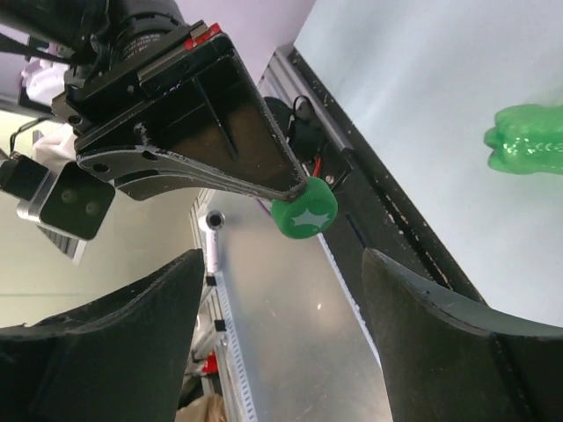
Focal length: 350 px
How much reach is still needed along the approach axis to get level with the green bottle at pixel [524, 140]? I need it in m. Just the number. 0.147
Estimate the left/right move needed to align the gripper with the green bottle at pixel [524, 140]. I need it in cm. 20.3 right
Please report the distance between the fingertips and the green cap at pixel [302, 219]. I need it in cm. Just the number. 1.7
